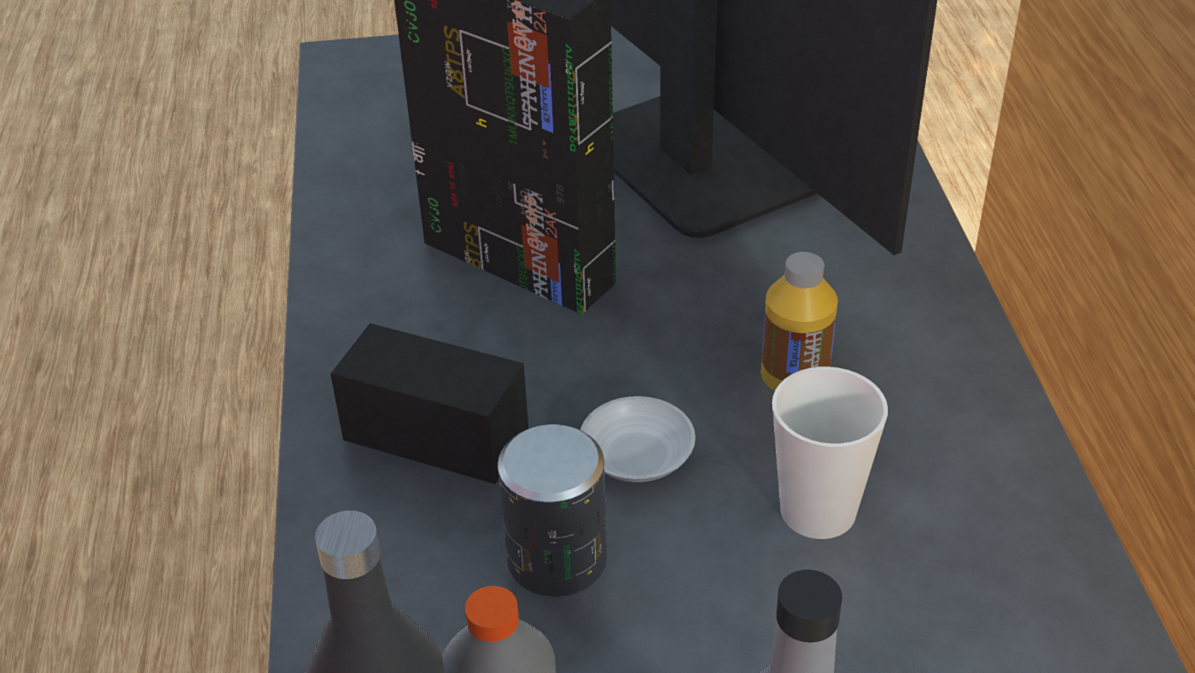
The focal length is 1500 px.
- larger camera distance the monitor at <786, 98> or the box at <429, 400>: The monitor.
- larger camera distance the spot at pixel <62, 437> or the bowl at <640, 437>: The spot at pixel <62, 437>.
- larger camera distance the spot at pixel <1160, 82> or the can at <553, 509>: The spot at pixel <1160, 82>.
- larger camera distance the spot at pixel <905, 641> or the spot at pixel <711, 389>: The spot at pixel <711, 389>.
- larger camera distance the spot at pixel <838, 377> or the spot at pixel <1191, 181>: The spot at pixel <1191, 181>.
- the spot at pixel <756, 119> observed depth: 1.37 meters.
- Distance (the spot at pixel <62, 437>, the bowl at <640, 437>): 1.43 meters.
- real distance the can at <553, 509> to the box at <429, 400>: 0.17 meters.
